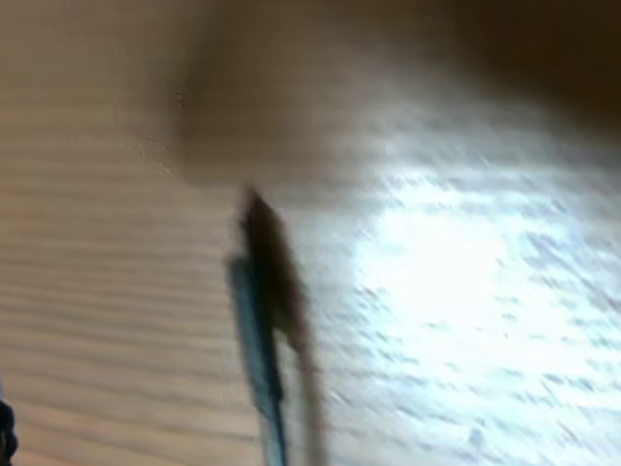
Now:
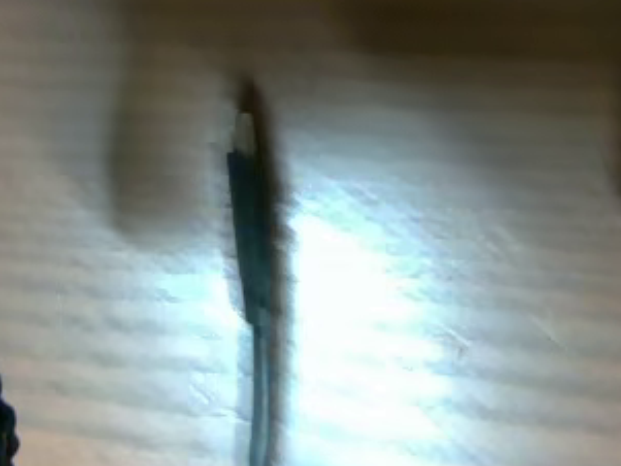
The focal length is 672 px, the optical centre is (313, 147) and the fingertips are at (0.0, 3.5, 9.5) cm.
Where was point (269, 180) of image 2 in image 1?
[281, 281]
